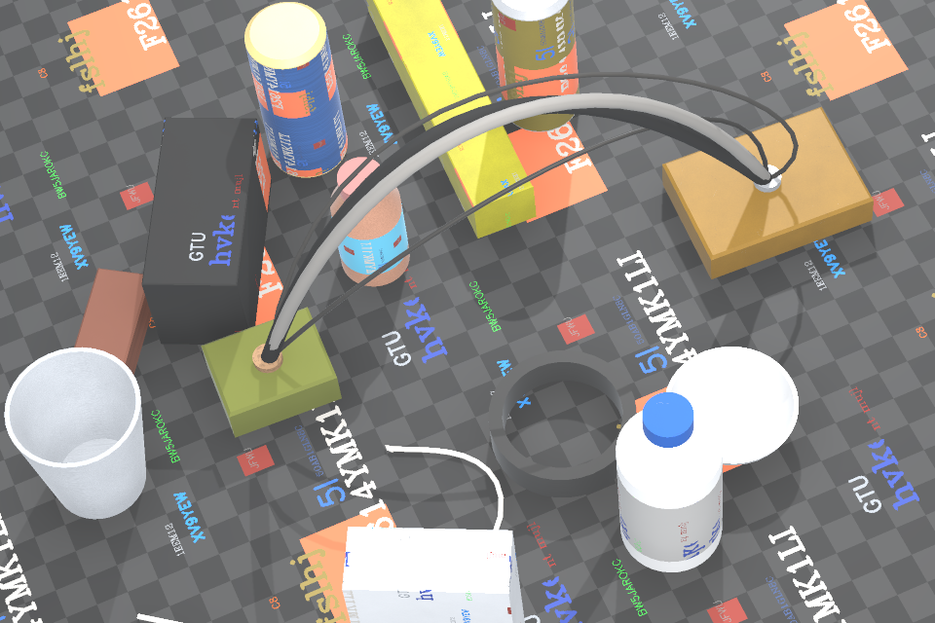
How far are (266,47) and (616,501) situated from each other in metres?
0.365

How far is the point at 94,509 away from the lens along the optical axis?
1.817m

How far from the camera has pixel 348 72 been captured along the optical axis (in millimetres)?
1999

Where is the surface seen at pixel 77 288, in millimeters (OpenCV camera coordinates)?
(-259, -15, 1924)

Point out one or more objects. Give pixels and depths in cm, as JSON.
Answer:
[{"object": "block", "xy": [116, 316], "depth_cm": 187.8}, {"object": "box", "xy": [206, 229], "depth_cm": 184.9}]

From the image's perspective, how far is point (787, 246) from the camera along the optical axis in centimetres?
189.1

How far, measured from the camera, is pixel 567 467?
5.908 ft

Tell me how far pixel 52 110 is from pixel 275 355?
0.288m

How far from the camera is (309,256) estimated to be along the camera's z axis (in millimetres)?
1747

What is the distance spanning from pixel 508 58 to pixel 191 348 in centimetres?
28.2

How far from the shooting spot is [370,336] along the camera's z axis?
1.888 m

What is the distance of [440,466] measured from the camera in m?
1.835

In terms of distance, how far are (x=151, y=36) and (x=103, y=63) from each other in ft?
0.128

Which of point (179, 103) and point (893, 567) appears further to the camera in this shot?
point (179, 103)

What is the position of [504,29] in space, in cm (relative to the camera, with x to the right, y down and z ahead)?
(2.4, -18.2, 187.0)

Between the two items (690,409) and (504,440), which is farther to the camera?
(504,440)

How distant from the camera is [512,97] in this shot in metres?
1.933

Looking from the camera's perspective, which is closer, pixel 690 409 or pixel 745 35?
pixel 690 409
